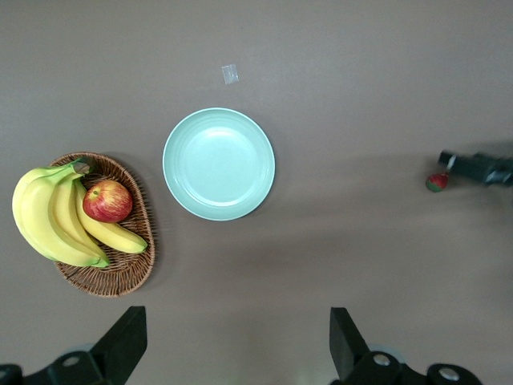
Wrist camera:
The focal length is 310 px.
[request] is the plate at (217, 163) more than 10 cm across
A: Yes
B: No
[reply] A
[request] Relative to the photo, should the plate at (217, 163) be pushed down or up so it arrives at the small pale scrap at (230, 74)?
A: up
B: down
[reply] A
